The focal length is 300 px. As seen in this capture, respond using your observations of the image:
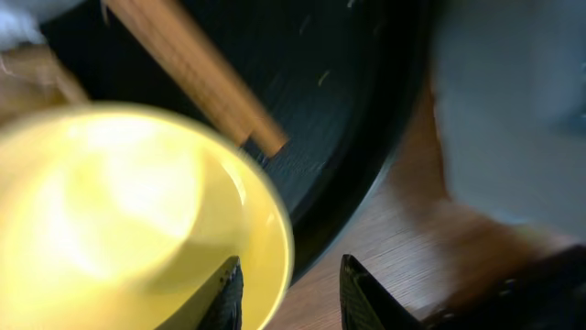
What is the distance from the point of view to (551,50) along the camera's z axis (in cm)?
10.5

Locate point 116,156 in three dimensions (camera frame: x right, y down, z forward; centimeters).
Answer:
(-8.1, -0.4, 13.6)

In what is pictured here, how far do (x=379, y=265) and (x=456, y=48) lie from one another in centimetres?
13.8

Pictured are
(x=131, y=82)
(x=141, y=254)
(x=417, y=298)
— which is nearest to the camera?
(x=131, y=82)

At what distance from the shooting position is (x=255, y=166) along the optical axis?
0.515ft

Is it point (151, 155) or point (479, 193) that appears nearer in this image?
point (151, 155)

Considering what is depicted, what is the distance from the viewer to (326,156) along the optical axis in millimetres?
163

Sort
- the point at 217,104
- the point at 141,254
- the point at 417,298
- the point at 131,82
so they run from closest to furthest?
the point at 217,104, the point at 131,82, the point at 141,254, the point at 417,298

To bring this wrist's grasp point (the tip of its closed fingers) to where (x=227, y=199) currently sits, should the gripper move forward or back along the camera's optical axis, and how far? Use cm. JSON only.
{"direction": "forward", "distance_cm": 6.0}

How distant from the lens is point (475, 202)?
17.4 centimetres

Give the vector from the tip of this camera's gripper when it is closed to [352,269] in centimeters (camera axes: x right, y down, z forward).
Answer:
(1.7, -0.5, -1.4)

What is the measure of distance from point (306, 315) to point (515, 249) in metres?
0.16

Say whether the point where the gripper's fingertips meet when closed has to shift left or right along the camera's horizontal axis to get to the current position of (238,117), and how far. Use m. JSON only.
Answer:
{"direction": "left", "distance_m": 0.019}

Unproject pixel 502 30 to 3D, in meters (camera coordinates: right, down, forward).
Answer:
(0.085, -0.055, 0.120)

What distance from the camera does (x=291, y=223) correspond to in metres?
0.17

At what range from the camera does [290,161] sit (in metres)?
0.16

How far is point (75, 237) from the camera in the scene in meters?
0.14

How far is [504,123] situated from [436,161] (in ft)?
0.16

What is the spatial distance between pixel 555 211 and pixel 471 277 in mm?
120

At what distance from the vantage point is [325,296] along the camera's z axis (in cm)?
20.0

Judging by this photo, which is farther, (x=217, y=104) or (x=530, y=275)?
(x=530, y=275)

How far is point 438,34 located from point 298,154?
8.9 cm

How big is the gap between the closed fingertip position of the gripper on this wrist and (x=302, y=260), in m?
0.07

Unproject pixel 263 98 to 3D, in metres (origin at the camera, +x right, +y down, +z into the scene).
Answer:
(-0.015, -0.033, 0.146)

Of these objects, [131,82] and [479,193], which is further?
[479,193]

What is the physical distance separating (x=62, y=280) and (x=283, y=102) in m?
0.14

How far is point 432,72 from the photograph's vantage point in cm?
16.2
